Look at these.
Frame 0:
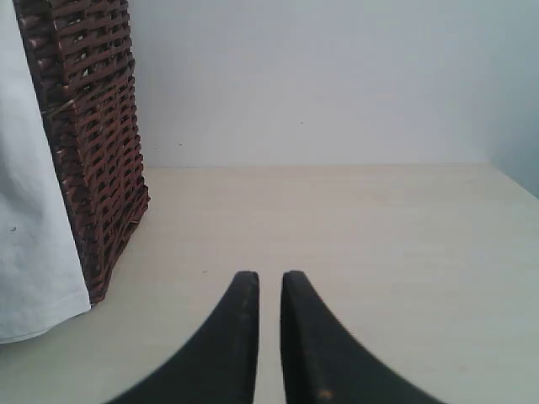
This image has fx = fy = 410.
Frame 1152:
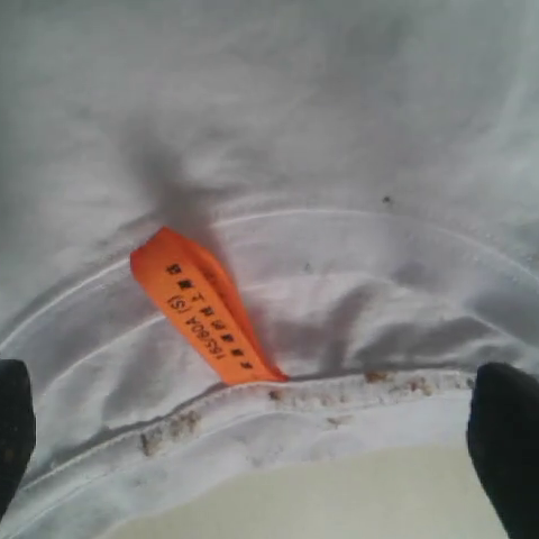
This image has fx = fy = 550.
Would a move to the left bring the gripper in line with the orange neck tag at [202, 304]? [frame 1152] yep
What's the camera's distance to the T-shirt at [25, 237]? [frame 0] 0.307 m
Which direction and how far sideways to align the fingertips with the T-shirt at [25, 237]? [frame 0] 0.175 m left
